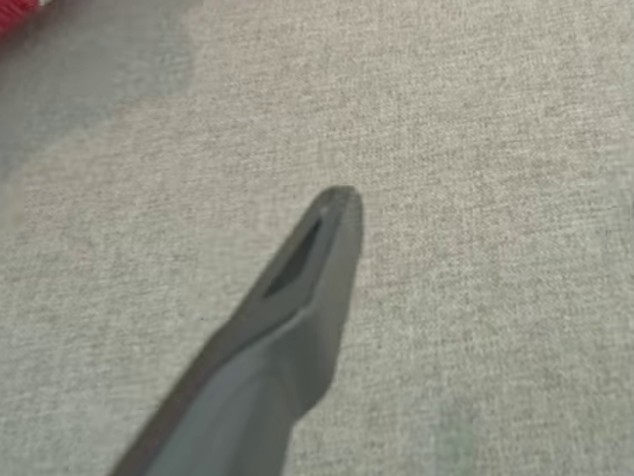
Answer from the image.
Input: How far is the spot at pixel [240, 243] from me, looking through this camera?
A: 91 mm
B: 186 mm
Output: B
Input: Estimate the distance from the camera to the spot at pixel [544, 427].
A: 47 mm
B: 80 mm
C: 137 mm
D: 27 mm
Output: C
Input: Please estimate how far the spot at pixel [599, 308] lies from the spot at pixel [240, 243].
A: 354 mm
B: 701 mm
C: 179 mm
D: 91 mm
Output: D
Input: Need to know the nearer one: the spot at pixel [560, 257] or the spot at pixel [121, 355].
A: the spot at pixel [560, 257]
B: the spot at pixel [121, 355]
Output: A
Input: Tell me how far into the scene the spot at pixel [274, 163] sits, measured from the camera.
A: 197 mm
B: 386 mm
Output: A
Input: What's the 3D distance the spot at pixel [560, 257] to the spot at pixel [630, 285]? No need to be exact.
Output: 17 mm
